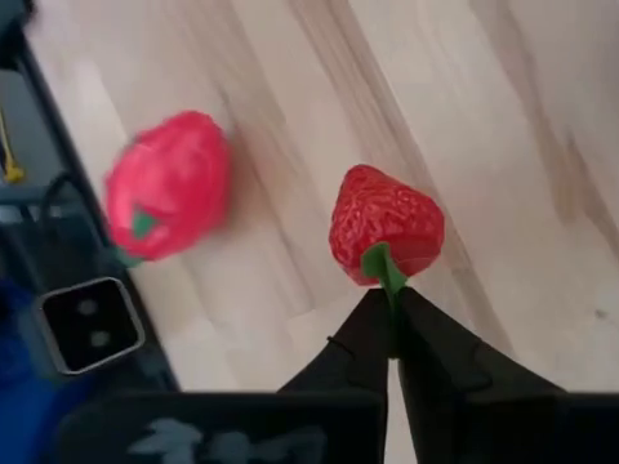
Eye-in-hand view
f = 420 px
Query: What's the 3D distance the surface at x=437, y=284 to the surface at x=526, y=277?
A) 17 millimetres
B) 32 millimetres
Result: B
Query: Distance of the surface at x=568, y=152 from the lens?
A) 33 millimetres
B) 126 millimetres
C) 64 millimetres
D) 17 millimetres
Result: B
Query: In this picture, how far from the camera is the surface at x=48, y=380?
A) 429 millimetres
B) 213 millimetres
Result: B
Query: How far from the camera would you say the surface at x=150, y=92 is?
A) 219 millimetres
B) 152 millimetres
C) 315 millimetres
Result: A
